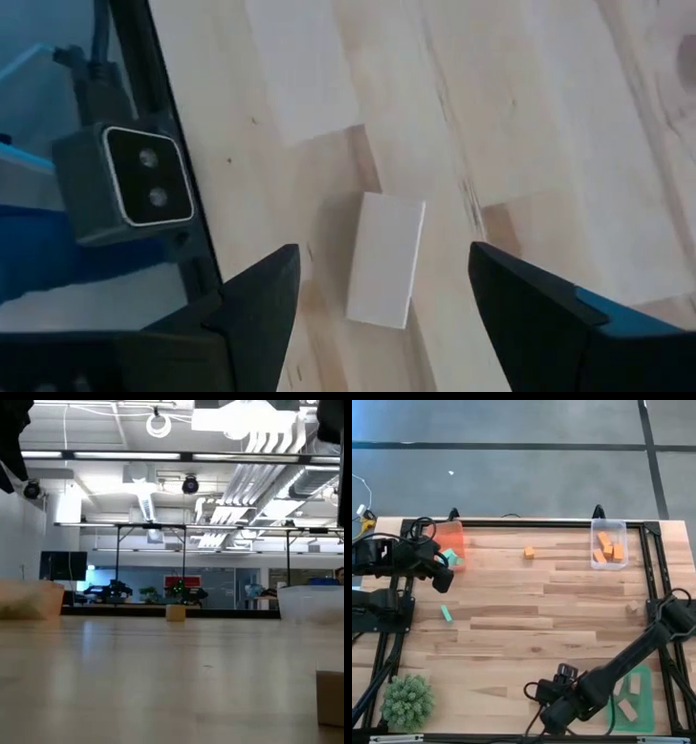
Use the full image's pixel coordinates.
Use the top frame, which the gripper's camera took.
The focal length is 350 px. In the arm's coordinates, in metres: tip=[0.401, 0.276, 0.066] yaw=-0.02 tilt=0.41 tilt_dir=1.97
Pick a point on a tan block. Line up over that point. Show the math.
Tan block: at (386, 260)
Spot straight below the gripper: (397, 239)
Gap right in the image ~ -0.005 m
Gap up in the image ~ -0.010 m
Image right, in the arm's axes = (cos(yaw), sin(yaw)) = (cos(-0.02), sin(-0.02)) = (1.000, -0.020)
Image up, in the arm's axes = (-sin(yaw), cos(yaw)) = (0.020, 1.000)
Move = gap right * image right + gap up * image up = -0.005 * (1.000, -0.020) + (-0.010) * (0.020, 1.000) = (-0.005, -0.010) m
Target = tip + move = (0.401, 0.276) + (-0.005, -0.010) = (0.396, 0.266) m
Length of the move = sqrt((-0.005)**2 + (-0.010)**2) = 0.011 m
Lined up to begin with (within 0.02 m)? 0.011 < 0.02, so yes
